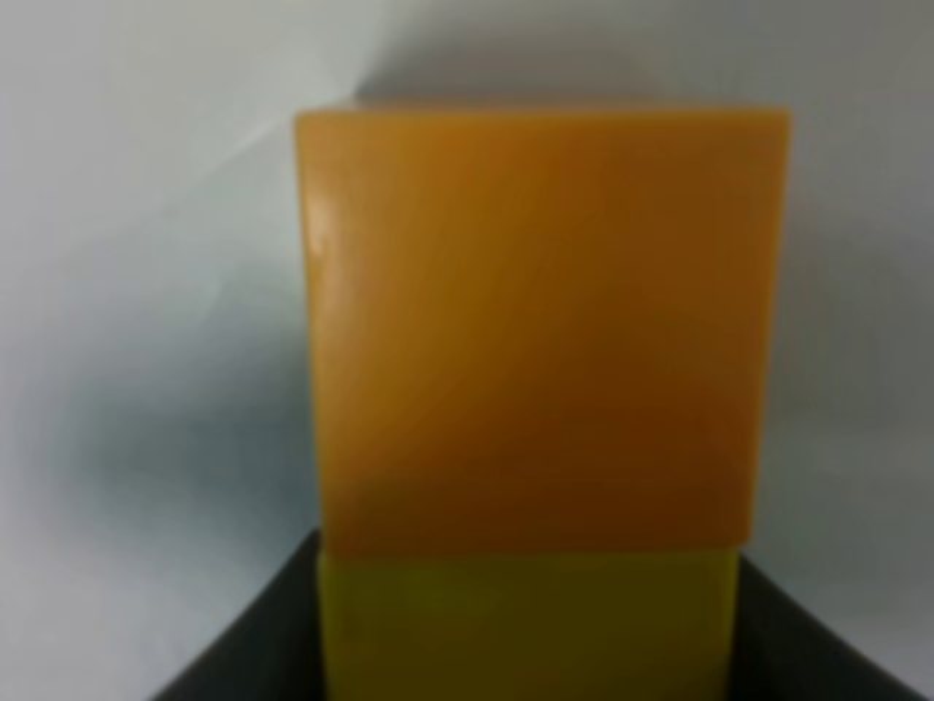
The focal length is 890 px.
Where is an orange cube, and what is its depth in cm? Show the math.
Position in the image: (539, 329)
Edge pixels: (311, 336), (768, 323)
Apparent size = sqrt((768 - 311)**2 + (336 - 323)**2) = 457 px
Real size ~ 4.8 cm
Depth = focal length * real size / apparent size = 890 * 4.8 / 457 = 9.3 cm
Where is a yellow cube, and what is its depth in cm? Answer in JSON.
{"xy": [526, 627], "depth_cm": 10.4}
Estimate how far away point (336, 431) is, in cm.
9.6
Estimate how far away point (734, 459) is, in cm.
10.0
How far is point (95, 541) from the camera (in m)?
0.14
